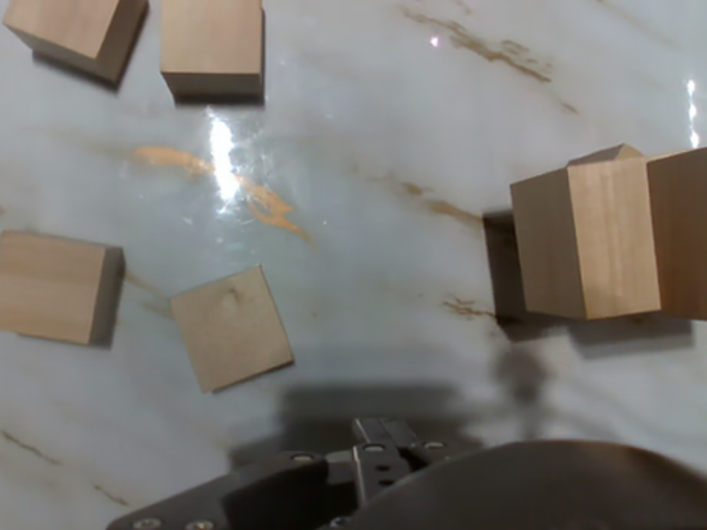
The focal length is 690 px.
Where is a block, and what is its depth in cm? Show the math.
Position in the image: (57, 284)
Edges: (47, 338), (64, 238)
Span in pixels = sqrt((64 - 47)^2 + (338 - 238)^2) = 101 px
Actual span: about 4.9 cm
Depth = focal length * actual span / span in pixels = 690 * 4.9 / 101 = 33.5 cm
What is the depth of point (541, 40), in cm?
38.2
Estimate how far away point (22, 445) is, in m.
0.383
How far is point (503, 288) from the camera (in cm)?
38.5
